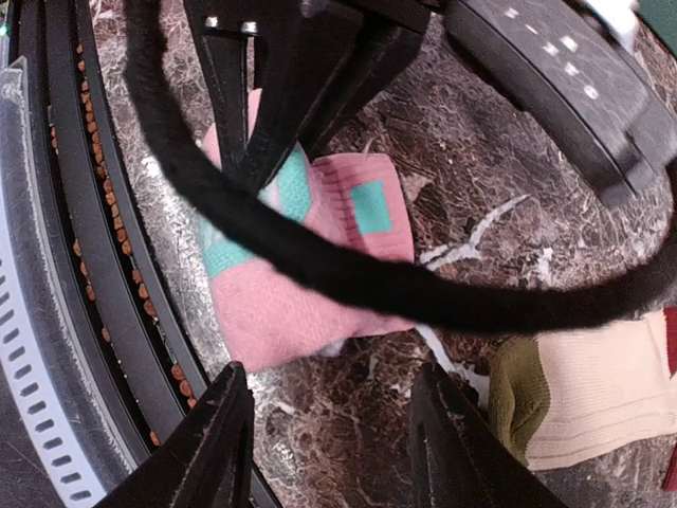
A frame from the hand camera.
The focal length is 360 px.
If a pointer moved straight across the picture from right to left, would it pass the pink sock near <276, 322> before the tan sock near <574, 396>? No.
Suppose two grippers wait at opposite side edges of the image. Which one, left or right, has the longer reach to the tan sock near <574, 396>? Left.
